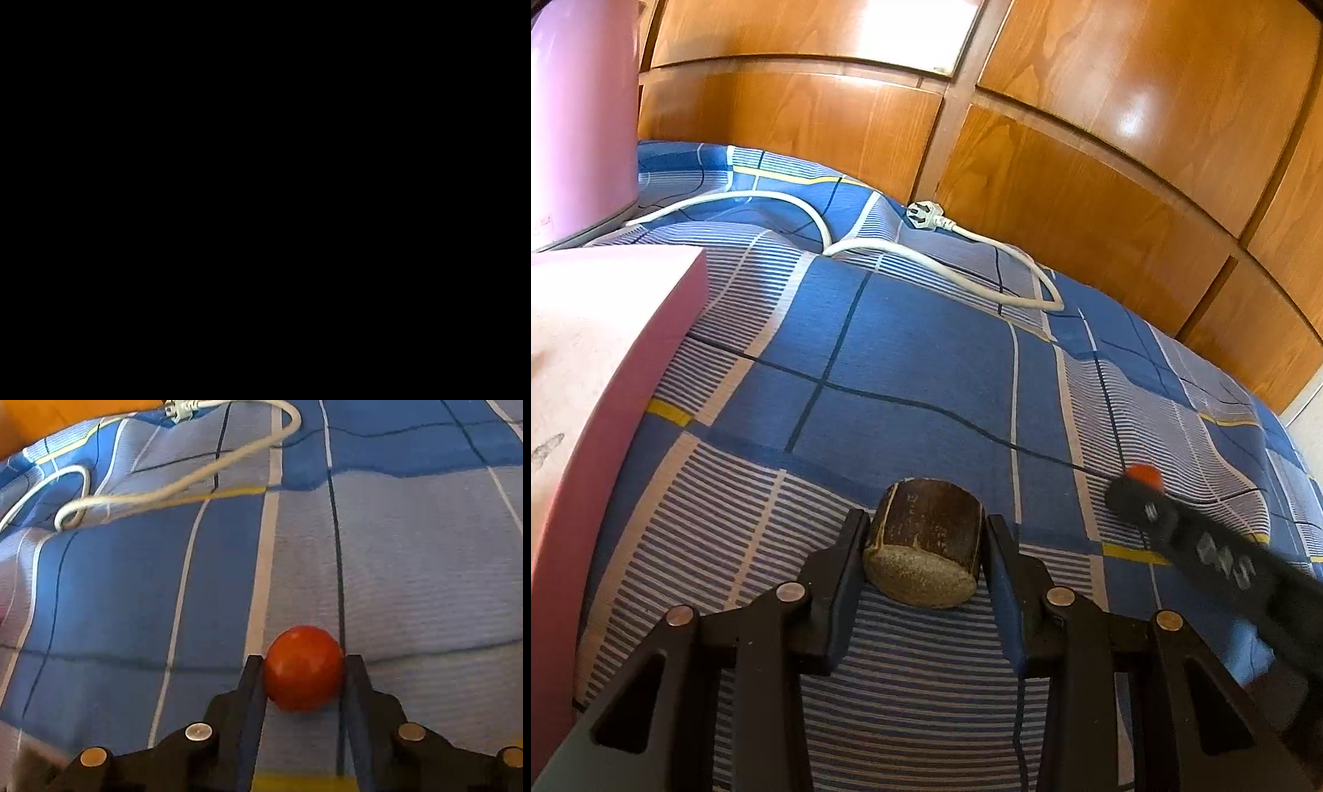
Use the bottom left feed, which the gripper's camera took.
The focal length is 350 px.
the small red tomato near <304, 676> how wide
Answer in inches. 1 inch
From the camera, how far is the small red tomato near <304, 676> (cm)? 10 centimeters
